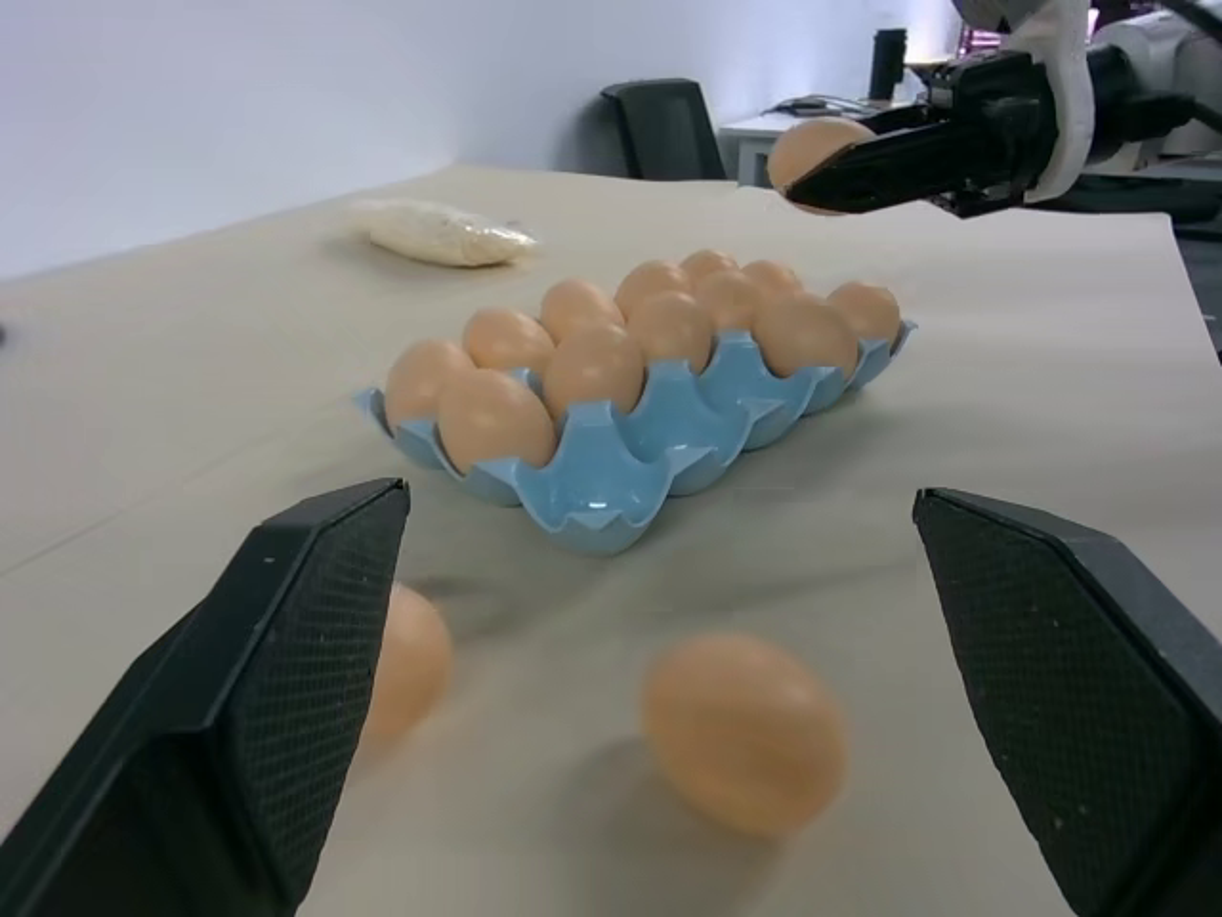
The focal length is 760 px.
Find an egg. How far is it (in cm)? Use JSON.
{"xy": [745, 730], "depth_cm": 15.5}
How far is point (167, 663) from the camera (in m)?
0.06
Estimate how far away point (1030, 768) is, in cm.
7.6
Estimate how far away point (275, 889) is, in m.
0.07
